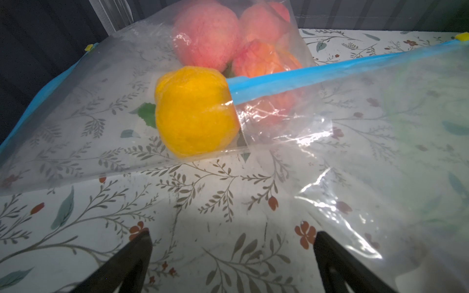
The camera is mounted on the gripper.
Question for the scene: gripper goes 3 inches ahead in its facing direction — is the peach seen at (206, 31) still beyond it? yes
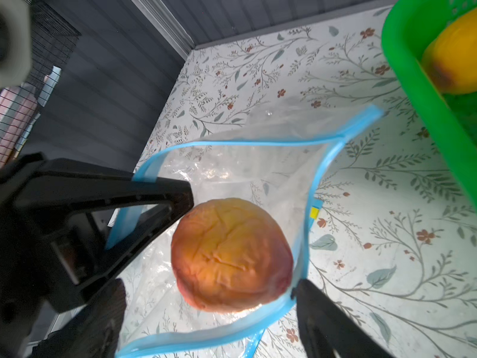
Question for the scene: gripper goes 10 inches ahead in its facing direction — is the green basket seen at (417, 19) still beyond it? no
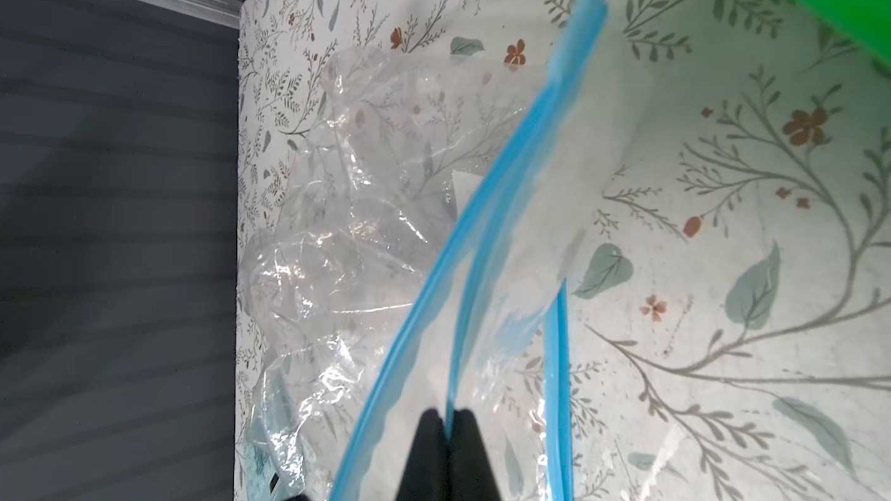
Question for the scene: gripper goes 2 inches ahead in its facing direction — is the green leaf seen at (801, 412) still beyond it? no
